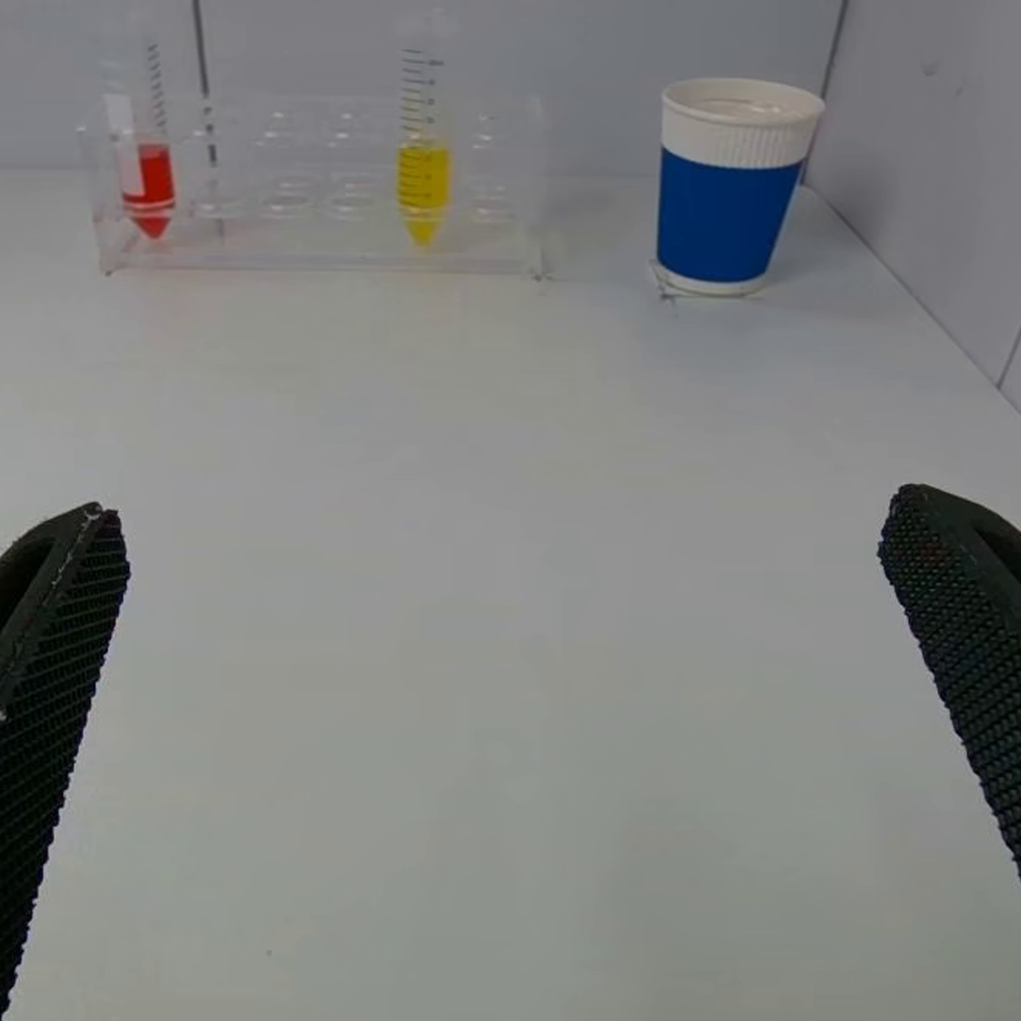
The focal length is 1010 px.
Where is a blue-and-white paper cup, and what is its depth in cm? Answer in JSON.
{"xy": [737, 125], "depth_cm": 46.1}
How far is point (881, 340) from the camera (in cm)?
49.0
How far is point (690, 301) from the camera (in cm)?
51.8
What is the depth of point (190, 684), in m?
0.301
